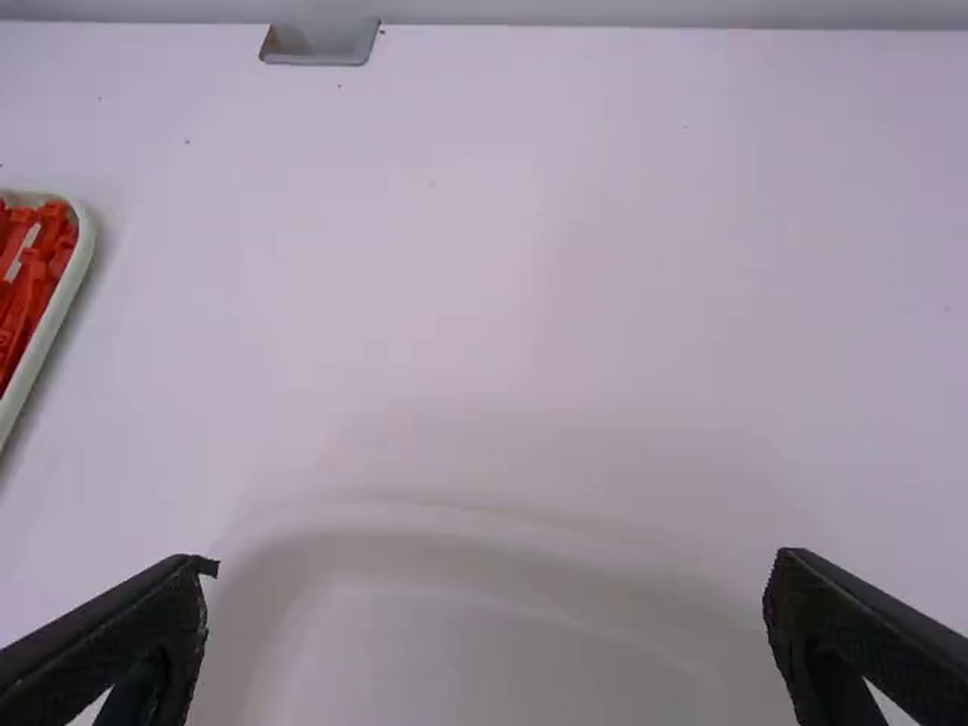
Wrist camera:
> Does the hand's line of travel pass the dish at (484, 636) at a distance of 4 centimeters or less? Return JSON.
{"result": false}
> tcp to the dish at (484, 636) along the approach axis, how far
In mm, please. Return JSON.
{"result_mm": 70}
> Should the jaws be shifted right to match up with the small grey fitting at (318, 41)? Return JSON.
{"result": false}
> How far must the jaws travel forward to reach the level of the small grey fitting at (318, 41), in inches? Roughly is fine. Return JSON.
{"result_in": 13}
